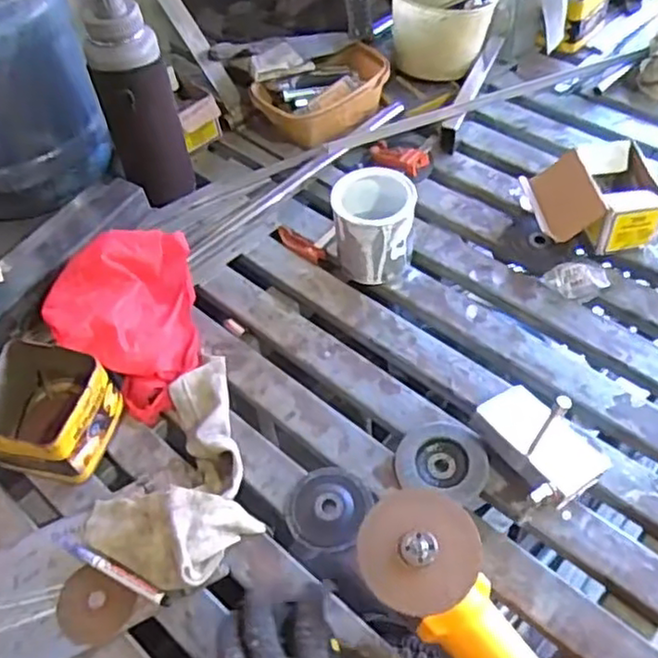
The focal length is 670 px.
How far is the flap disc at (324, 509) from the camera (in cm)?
68.8
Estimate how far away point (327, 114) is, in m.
0.989
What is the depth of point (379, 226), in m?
0.797
